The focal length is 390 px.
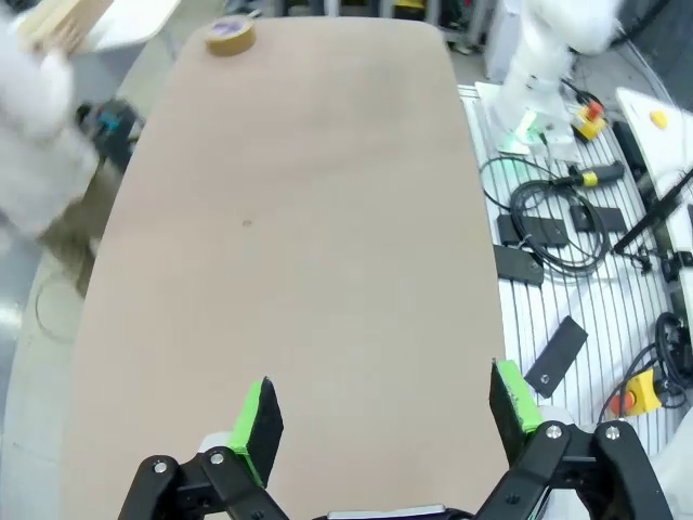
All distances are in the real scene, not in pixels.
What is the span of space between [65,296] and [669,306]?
82.89 inches

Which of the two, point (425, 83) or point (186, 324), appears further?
point (425, 83)

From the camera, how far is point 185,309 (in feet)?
1.616

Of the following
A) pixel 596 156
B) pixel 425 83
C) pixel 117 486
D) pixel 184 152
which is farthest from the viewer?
pixel 596 156

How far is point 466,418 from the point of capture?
17.30 inches

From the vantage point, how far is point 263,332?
483 millimetres

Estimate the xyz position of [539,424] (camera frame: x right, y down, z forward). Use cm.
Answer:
(5.2, 4.2, 8.8)

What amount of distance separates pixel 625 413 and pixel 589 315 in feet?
0.669

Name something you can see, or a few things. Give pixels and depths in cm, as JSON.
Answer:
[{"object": "roll", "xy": [230, 36], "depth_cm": 68.8}]

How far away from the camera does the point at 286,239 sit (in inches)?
21.23

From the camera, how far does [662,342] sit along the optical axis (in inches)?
22.43

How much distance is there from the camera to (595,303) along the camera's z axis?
65.8cm

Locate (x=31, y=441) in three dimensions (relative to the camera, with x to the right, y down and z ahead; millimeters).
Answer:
(-1301, 743, 1133)

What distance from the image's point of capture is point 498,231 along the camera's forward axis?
2.348 ft

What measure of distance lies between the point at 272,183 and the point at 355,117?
0.635 feet

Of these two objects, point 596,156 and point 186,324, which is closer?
point 186,324

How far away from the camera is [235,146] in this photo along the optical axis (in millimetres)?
613

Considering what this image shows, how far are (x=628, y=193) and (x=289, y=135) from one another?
0.801m
